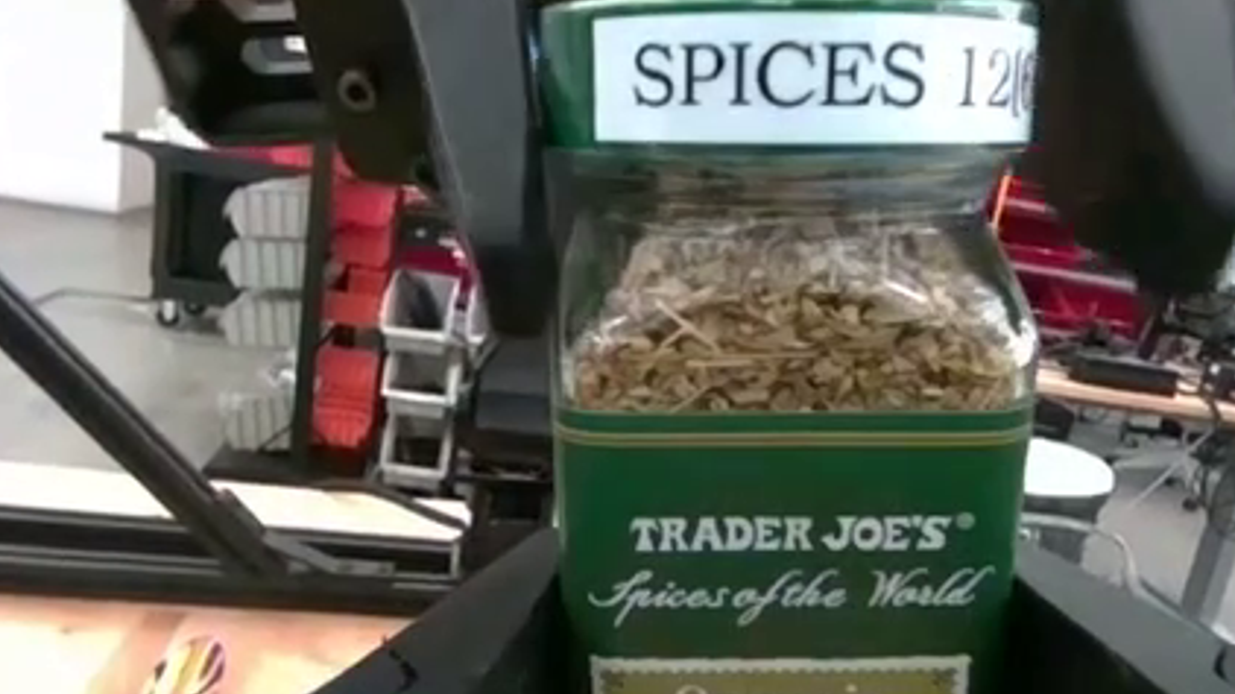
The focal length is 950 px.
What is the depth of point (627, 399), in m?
0.08
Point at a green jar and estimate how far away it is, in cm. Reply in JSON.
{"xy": [791, 118], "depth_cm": 7.2}
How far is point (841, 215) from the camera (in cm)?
7.8
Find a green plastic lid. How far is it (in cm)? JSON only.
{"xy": [750, 62], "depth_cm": 7.1}
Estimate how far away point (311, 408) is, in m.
2.54
